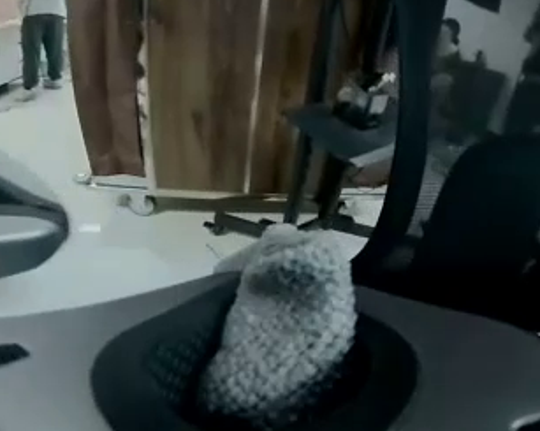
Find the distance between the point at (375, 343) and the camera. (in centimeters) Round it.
Around 7 cm.
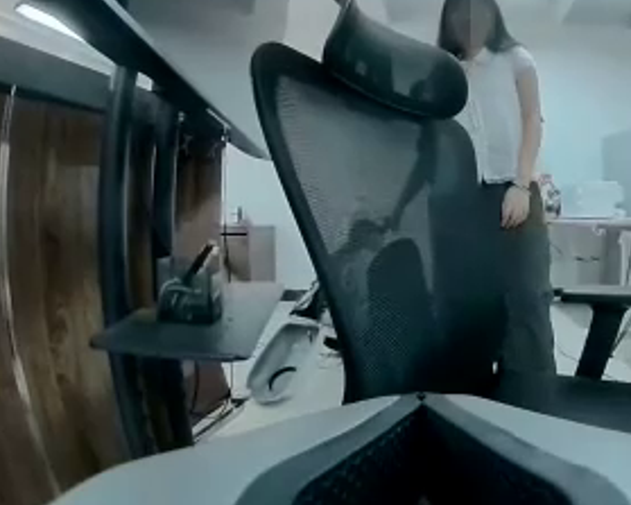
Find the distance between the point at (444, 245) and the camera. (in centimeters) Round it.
Around 56 cm.
